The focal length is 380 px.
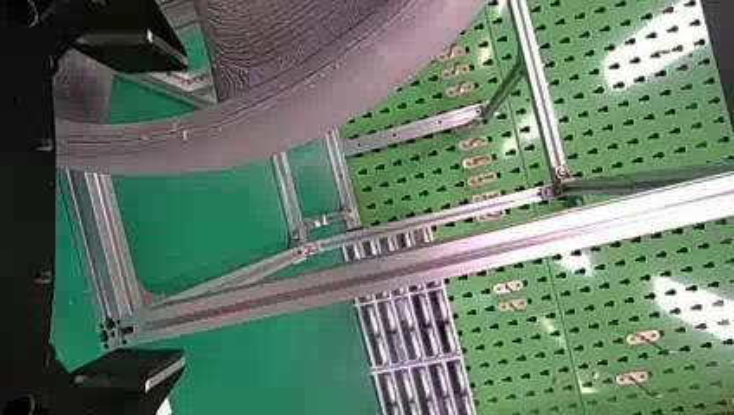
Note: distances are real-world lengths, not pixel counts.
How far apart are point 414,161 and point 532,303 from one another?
0.500 meters

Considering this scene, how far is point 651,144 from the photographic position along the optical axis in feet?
3.113

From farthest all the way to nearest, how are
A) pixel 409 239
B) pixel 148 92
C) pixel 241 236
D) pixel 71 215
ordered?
pixel 409 239
pixel 241 236
pixel 148 92
pixel 71 215

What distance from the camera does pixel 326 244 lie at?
61.2 cm

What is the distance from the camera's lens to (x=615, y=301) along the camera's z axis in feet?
3.198

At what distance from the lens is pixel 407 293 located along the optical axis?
35.29 inches

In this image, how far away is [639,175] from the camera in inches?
14.16

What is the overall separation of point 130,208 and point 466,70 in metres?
0.933

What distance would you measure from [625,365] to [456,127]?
0.775m

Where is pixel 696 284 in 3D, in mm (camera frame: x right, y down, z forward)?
(840, 189, 947)

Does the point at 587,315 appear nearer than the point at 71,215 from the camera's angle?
No

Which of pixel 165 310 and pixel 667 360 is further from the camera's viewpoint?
pixel 667 360

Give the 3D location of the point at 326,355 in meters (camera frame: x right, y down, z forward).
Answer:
(-0.074, 0.251, 0.646)

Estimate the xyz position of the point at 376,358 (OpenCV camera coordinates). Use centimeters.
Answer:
(1.9, 36.2, 91.2)

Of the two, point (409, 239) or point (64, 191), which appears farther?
point (409, 239)

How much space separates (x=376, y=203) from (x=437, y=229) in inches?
7.20

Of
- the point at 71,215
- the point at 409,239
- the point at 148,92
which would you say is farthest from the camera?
the point at 409,239

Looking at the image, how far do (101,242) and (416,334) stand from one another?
0.763m

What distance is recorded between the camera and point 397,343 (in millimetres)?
902

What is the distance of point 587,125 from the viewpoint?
0.969m

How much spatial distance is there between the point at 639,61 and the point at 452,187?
22.45 inches

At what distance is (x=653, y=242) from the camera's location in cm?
95.6

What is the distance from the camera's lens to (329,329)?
0.704 metres
